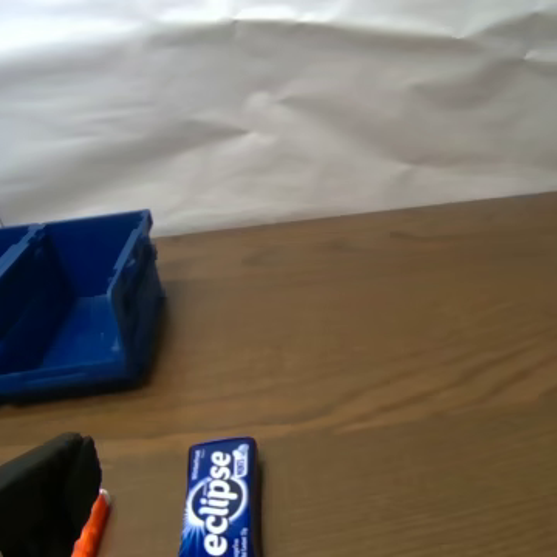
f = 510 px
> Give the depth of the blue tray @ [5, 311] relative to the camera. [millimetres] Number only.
365
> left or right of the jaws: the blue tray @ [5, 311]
left
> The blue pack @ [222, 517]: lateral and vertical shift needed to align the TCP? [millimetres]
left by 60, down by 149
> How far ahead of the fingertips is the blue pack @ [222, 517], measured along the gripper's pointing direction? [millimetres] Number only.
93
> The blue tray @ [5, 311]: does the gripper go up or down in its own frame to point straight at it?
down
